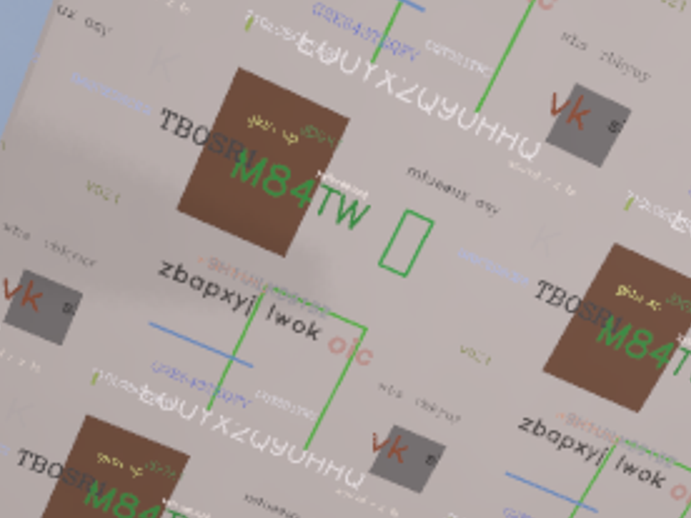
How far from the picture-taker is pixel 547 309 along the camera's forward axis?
0.178m

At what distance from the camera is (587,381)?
0.597 feet

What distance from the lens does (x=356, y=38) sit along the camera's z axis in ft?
0.545

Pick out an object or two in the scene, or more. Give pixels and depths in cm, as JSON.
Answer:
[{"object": "book", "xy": [474, 256], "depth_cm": 17.6}]

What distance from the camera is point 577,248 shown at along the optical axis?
17.5 centimetres

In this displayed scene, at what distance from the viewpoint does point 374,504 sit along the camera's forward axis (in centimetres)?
19.1

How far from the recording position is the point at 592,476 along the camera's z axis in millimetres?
187

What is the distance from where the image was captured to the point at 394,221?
0.175 m

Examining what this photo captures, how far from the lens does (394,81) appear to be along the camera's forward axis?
6.60 inches

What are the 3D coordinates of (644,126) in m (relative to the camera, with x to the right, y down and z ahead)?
(0.041, -0.018, 0.168)

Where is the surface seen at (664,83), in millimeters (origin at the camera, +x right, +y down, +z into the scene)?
(43, -24, 166)
